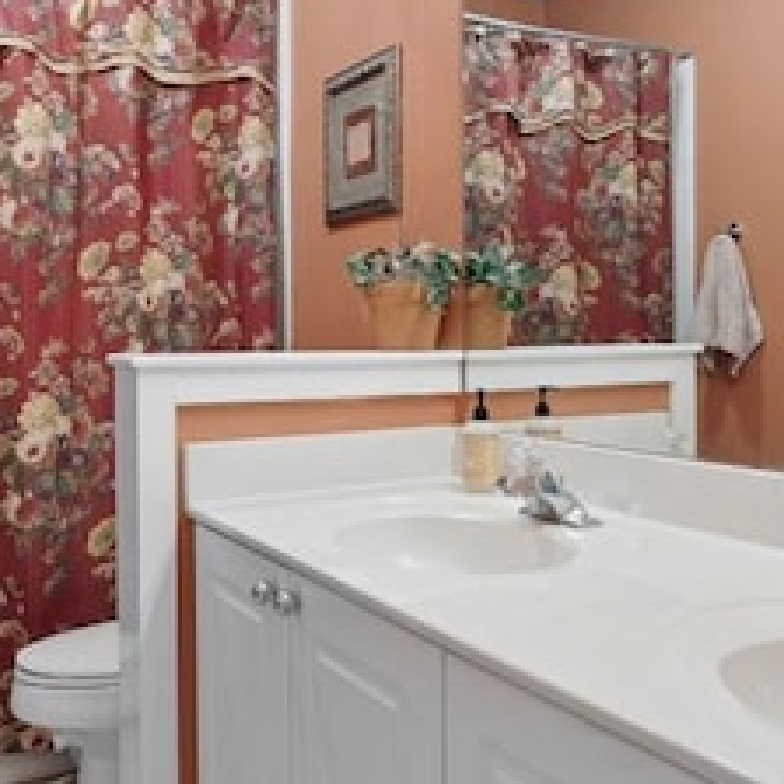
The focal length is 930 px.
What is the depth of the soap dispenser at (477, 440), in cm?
171.9
